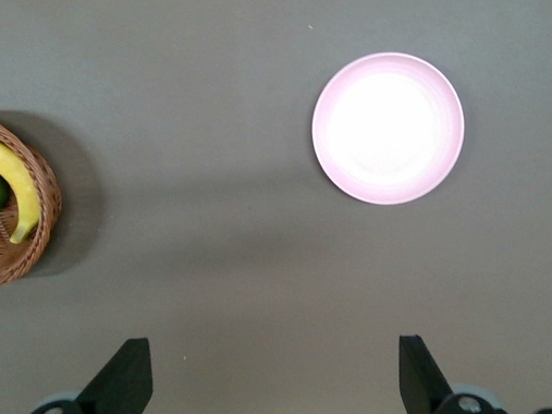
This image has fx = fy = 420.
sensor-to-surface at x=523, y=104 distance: 52.8 cm.
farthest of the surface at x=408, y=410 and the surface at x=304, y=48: The surface at x=304, y=48.
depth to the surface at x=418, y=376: 12.1 cm.
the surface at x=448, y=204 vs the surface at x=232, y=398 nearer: The surface at x=448, y=204.
